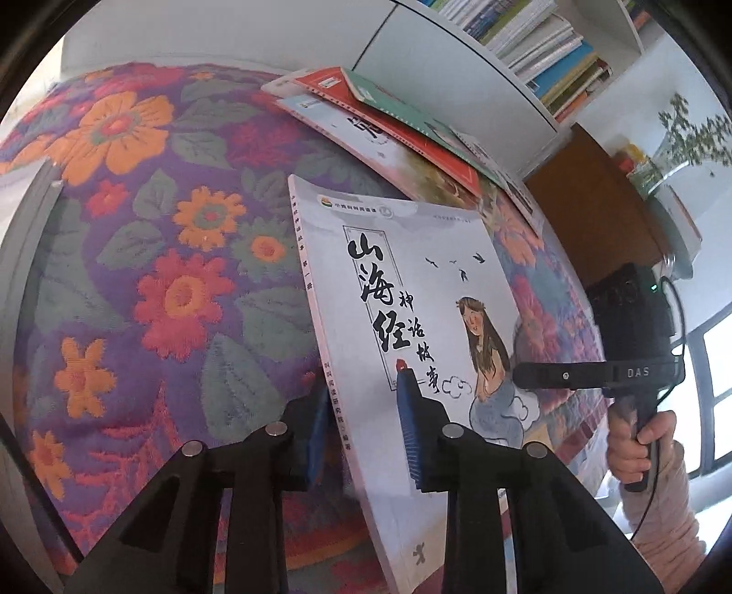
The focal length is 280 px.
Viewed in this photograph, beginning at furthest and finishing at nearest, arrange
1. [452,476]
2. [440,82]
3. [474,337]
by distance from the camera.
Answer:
[440,82] → [474,337] → [452,476]

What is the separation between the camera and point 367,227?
0.567 ft

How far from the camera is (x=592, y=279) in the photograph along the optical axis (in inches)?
18.03

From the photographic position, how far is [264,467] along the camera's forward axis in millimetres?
61

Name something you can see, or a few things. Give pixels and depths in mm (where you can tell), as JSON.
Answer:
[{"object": "plant", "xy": [686, 133]}, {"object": "grey strip", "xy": [22, 255]}, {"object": "flowered cloth", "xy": [138, 274], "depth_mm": 94}, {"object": "white picture book", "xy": [412, 293], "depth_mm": 164}, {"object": "brown cabinet", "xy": [595, 219], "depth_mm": 442}]

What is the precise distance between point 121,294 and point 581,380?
0.265m

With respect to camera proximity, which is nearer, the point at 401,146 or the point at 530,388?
the point at 530,388

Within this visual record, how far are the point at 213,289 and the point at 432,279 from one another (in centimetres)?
12.9

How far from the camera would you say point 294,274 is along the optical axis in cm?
13.8

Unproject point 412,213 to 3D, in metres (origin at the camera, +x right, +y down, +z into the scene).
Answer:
(0.037, -0.069, 0.202)

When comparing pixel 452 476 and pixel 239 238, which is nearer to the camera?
pixel 452 476

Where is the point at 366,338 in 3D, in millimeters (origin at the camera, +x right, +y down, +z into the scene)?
(1, 17, 135)

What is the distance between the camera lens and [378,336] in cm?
13.9

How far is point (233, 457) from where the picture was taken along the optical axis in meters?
0.064

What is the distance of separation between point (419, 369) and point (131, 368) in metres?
0.135

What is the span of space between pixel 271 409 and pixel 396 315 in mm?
81

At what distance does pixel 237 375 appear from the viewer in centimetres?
10.2

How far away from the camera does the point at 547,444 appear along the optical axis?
0.178 m
